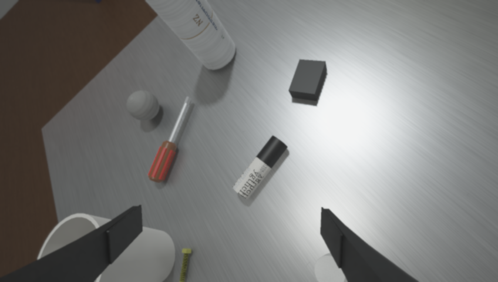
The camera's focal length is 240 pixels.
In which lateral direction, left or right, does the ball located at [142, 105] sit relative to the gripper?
The answer is left.
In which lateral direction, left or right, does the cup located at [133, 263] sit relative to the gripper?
The answer is left.
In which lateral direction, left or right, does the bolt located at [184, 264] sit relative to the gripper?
The answer is left.
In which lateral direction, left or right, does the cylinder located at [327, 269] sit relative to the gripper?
The answer is right.
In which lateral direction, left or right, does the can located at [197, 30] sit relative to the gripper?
The answer is left.
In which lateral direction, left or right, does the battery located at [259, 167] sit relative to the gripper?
The answer is right.
